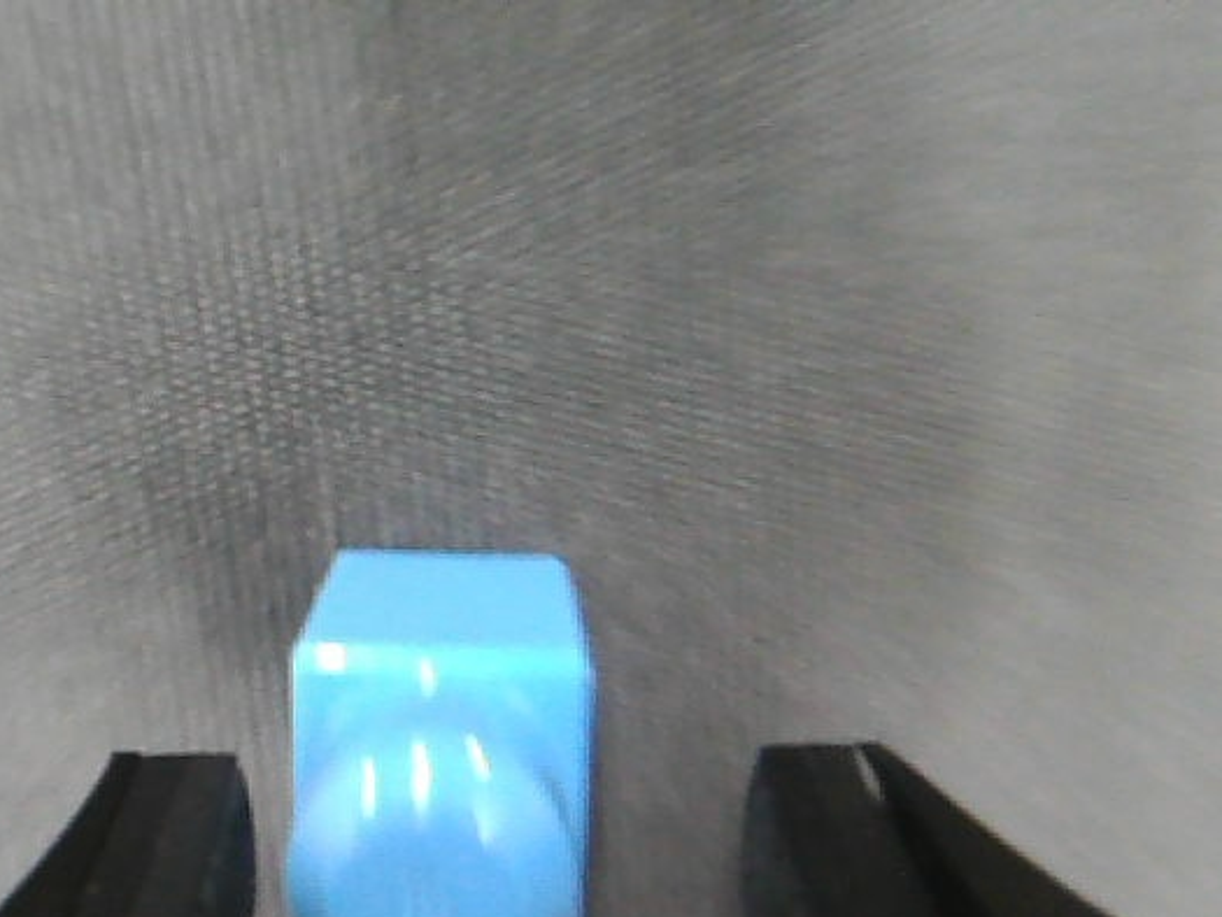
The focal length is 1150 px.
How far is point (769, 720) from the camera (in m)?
0.16
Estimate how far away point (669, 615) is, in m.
0.16
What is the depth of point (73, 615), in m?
0.16
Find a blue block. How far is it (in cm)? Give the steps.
Location: (443, 771)
Opposite edges: (294, 781), (589, 789)
Size in pixels = √((589 − 294)² + (789 − 781)²) = 295 px
True size ≈ 3.0 cm
Depth = focal length × true size / size in pixels = 1150 × 3.0 / 295 = 11.7 cm
